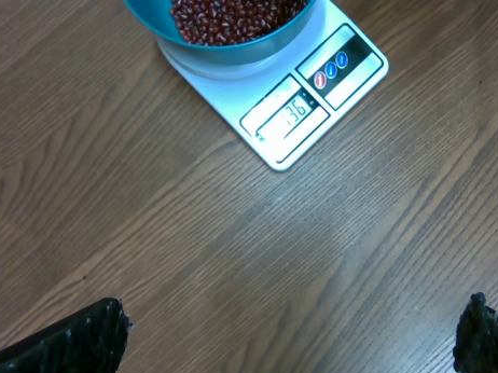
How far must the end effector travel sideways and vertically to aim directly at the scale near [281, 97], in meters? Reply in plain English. Slide 0.014m left and 0.010m up.
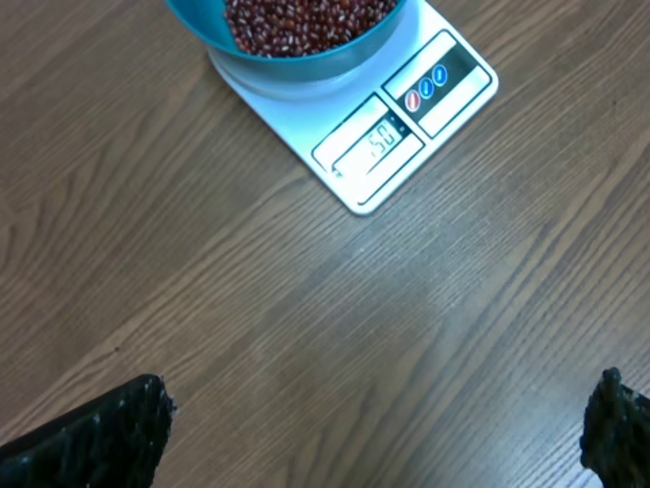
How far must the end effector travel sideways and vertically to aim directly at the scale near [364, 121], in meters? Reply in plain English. Slide 0.014m left and 0.011m up.
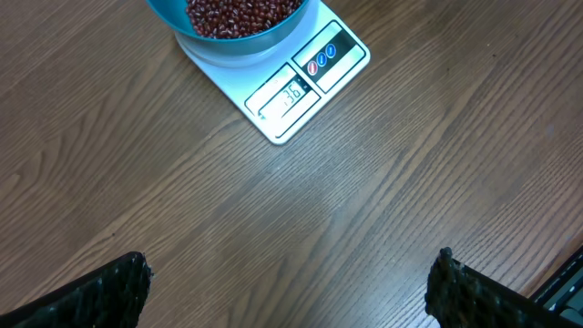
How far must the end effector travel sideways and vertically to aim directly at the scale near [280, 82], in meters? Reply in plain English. Slide 0.014m left and 0.010m up.
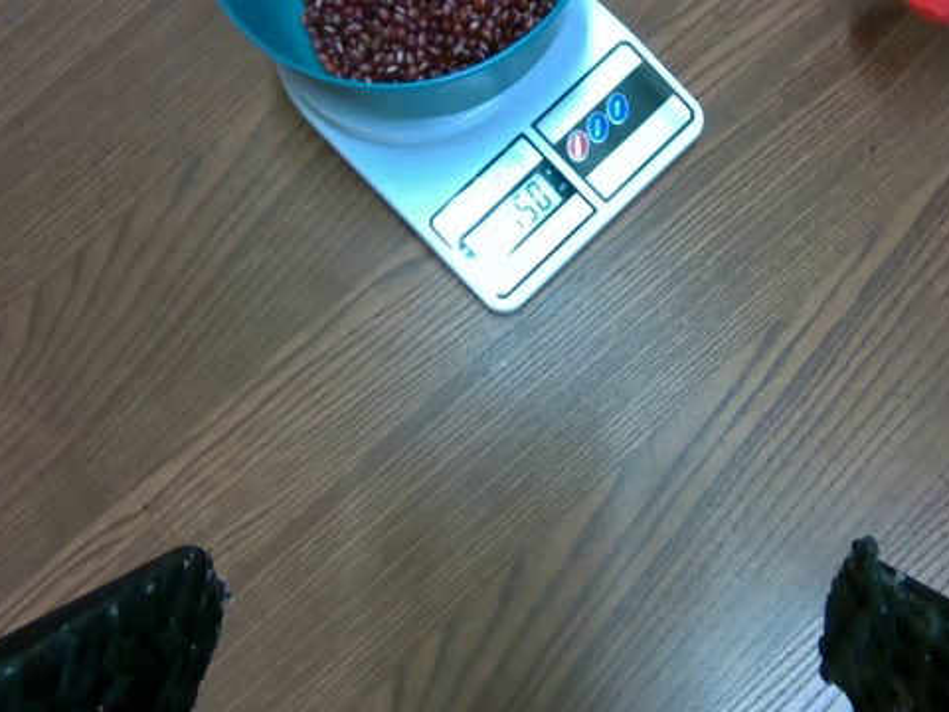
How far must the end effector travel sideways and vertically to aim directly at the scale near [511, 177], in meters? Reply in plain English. Slide 0.011m left and 0.011m up.
